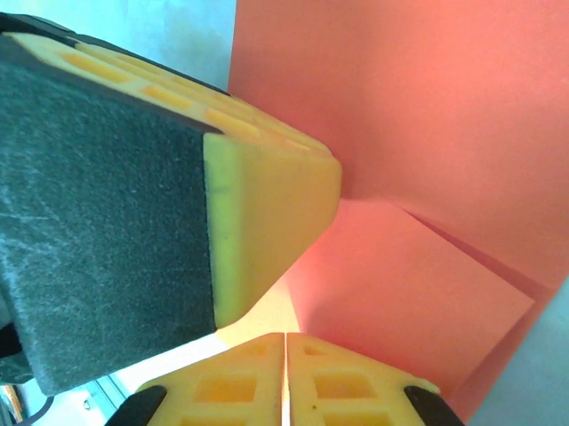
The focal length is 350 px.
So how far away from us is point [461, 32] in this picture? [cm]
6.5 cm
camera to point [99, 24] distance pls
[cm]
15.3 cm
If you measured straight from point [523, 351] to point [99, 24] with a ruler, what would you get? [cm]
19.2 cm
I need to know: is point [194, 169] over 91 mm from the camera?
no
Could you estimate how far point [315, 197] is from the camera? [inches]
2.9 in
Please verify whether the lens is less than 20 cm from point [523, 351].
yes
